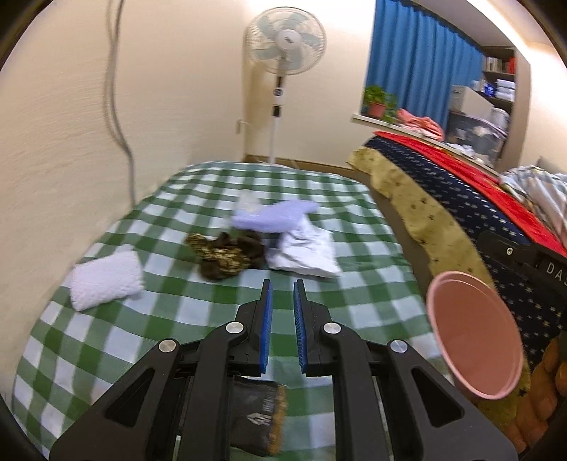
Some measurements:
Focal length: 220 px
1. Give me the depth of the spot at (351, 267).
It's roughly 28.0 cm from the lens.
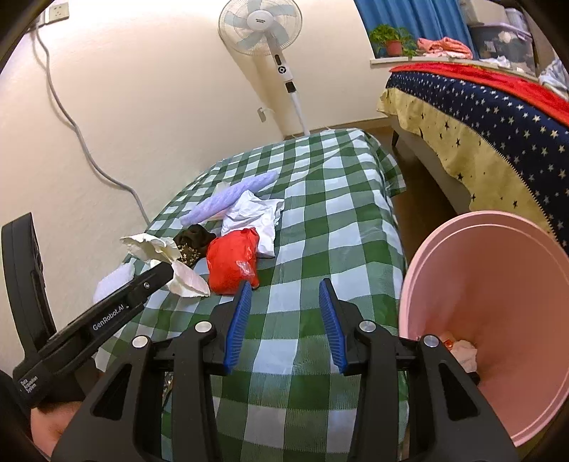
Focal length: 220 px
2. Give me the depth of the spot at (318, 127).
It's roughly 139.0 cm from the lens.
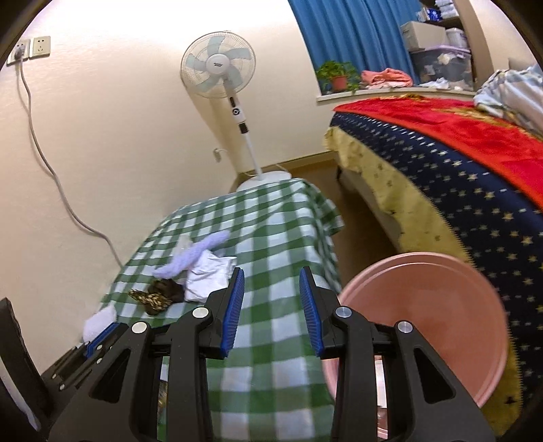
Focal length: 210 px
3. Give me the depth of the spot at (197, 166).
It's roughly 99.8 cm from the lens.
